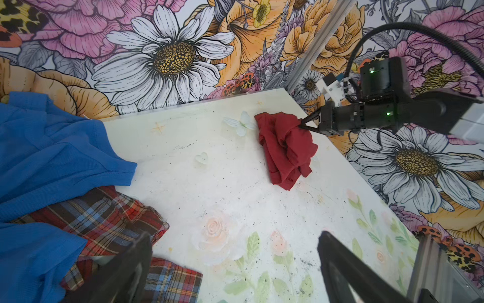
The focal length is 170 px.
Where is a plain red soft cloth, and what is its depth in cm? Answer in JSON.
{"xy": [286, 141], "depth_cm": 48.3}
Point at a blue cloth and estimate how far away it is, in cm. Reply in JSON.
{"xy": [59, 159], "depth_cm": 26.3}
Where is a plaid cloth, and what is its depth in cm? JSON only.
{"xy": [106, 217], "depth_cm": 28.2}
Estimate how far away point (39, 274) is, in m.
0.204
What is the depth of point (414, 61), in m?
0.505
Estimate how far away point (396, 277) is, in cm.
44.7
